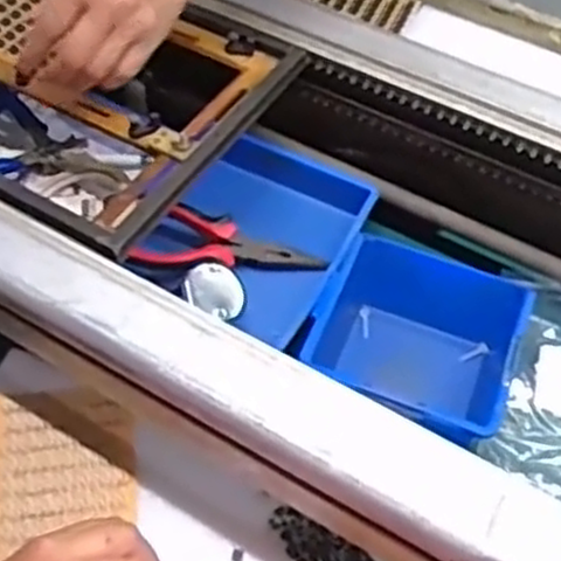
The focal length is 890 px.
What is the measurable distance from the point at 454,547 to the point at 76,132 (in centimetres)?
45.2

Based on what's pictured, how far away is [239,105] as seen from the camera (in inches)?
23.45

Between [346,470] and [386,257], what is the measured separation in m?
0.223

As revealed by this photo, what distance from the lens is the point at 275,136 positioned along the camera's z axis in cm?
67.0

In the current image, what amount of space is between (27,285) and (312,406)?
167mm

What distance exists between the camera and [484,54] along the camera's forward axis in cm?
74.7

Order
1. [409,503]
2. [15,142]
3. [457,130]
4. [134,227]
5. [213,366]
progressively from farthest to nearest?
[15,142], [457,130], [134,227], [213,366], [409,503]

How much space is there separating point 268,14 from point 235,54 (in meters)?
0.054

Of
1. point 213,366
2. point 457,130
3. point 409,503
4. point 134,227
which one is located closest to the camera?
point 409,503

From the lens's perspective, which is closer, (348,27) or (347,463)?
(347,463)

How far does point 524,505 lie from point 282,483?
0.118m

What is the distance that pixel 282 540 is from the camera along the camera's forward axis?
1.677 feet

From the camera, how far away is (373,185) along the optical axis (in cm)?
66.1

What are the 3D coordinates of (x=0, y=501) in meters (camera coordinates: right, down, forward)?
(-0.164, 0.129, 0.516)

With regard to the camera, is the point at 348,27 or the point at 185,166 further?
the point at 348,27

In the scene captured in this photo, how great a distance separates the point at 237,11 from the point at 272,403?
33.3 centimetres

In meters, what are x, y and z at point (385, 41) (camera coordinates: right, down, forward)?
(0.075, -0.173, 0.637)

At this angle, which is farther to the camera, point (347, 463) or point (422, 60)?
point (422, 60)

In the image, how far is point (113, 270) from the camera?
48.9cm

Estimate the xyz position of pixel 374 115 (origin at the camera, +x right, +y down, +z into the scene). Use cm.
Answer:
(6.8, -12.0, 63.9)

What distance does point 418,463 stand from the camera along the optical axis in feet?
1.397

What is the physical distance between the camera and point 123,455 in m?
0.541

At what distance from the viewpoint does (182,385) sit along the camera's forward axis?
0.447 m
